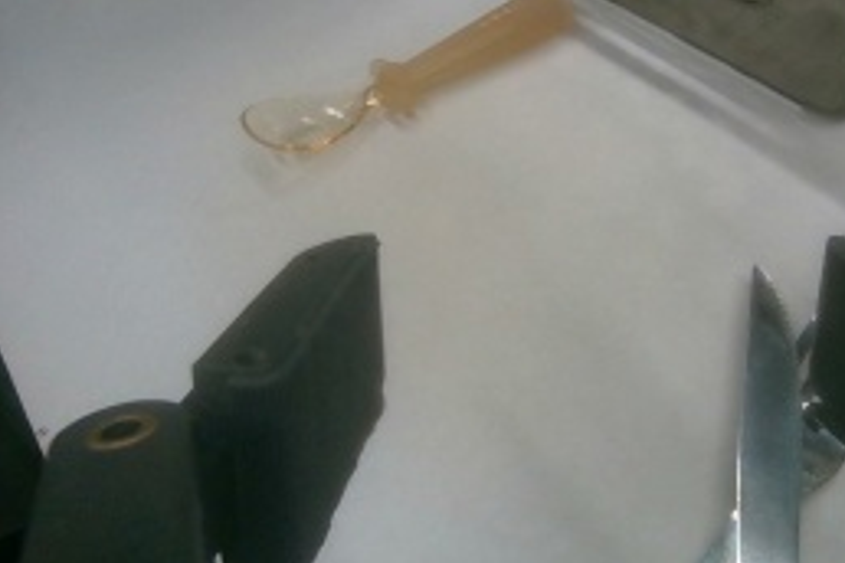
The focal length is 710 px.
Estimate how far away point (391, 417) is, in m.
0.19
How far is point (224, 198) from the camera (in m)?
0.25
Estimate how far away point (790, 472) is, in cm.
16.9
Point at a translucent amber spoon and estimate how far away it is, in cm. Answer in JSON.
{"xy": [296, 126], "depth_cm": 26.3}
